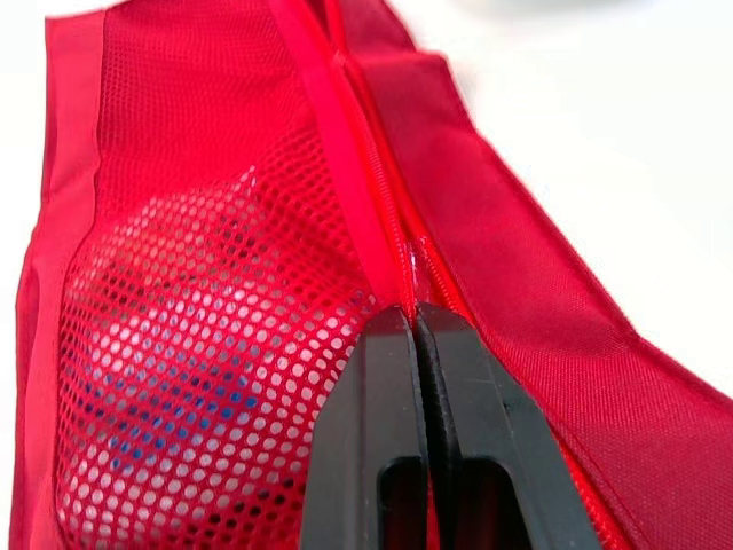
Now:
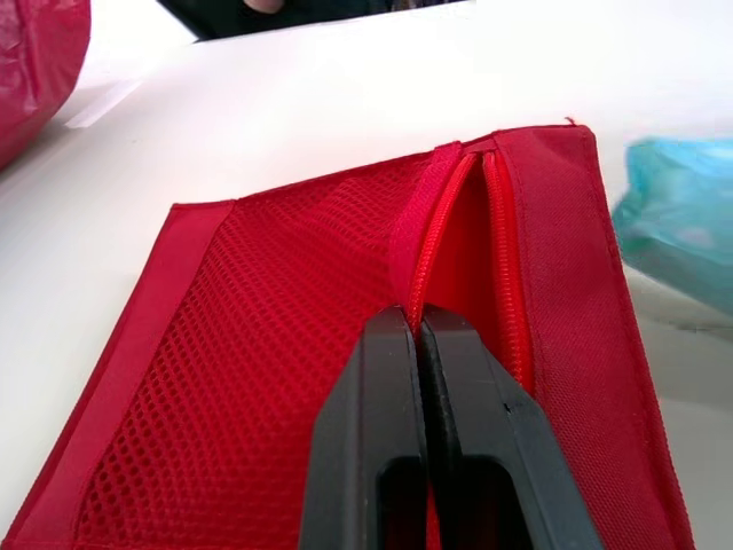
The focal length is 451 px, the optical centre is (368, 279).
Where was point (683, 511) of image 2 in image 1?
on the gripper
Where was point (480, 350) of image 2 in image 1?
on the gripper
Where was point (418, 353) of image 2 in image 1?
on the gripper
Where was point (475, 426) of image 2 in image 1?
on the gripper
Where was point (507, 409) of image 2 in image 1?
on the gripper
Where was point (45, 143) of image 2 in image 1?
out of view
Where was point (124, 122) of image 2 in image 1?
out of view
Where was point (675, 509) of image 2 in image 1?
on the gripper
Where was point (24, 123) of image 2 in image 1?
out of view
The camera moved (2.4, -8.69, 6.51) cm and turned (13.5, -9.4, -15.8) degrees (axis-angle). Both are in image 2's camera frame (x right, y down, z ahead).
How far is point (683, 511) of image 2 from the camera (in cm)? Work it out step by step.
Match in image 1: it moves with the camera, so can't triangulate
Depth by eye ≈ 8.5 cm
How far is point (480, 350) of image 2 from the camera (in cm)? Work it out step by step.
Match in image 1: it moves with the camera, so can't triangulate
Depth by eye ≈ 7.3 cm
